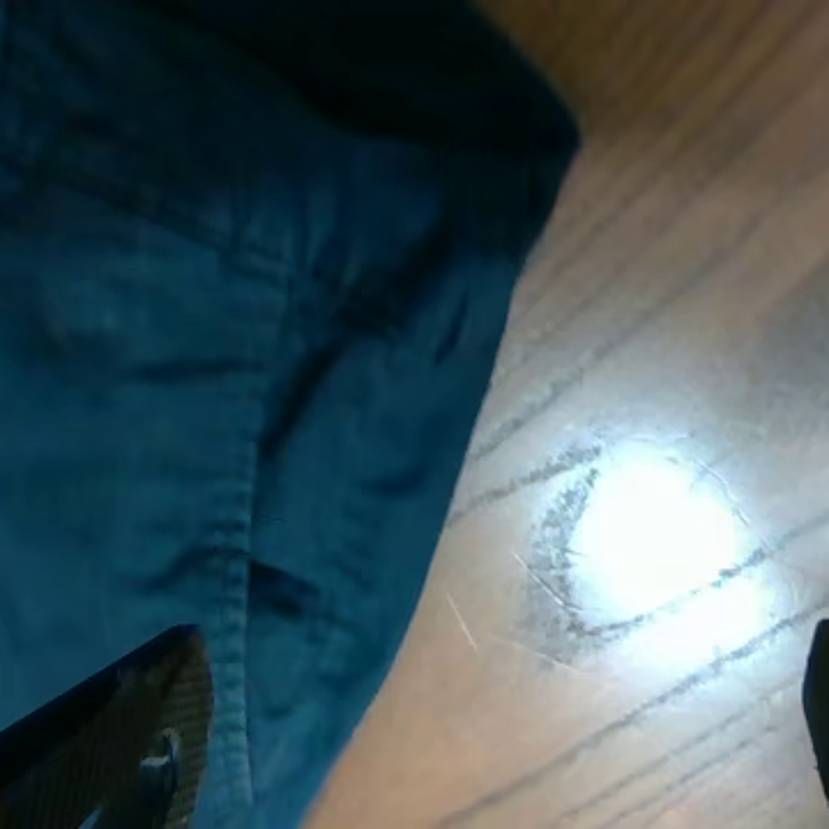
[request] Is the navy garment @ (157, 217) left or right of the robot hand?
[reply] left
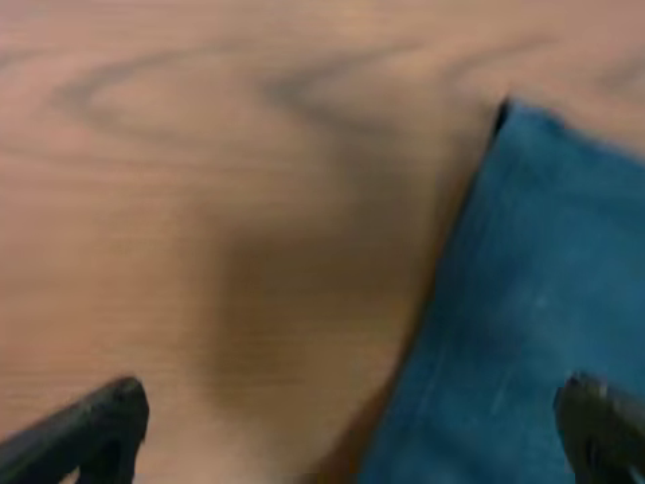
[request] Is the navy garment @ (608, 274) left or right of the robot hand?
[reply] right
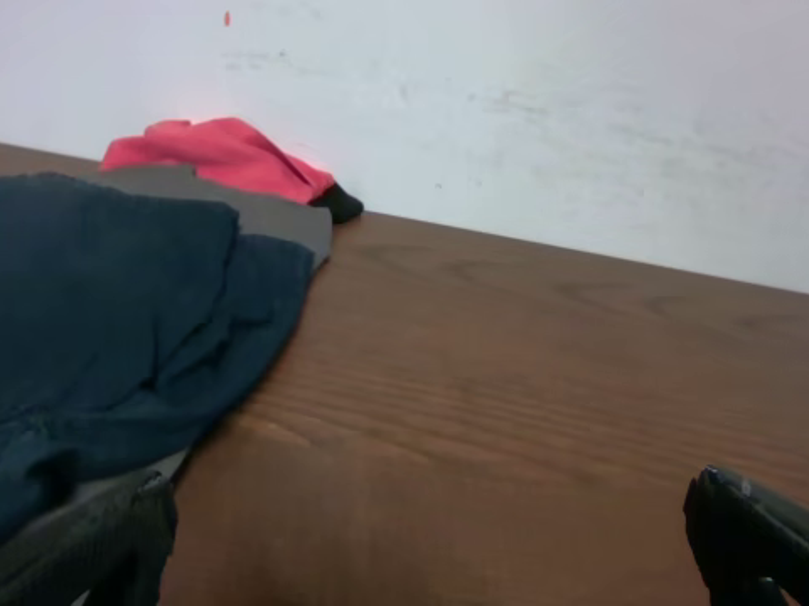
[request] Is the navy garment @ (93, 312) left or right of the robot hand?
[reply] left
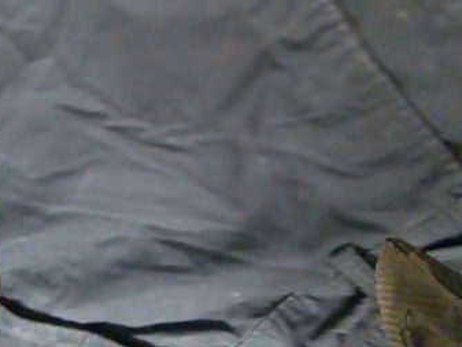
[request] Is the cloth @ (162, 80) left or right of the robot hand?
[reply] left
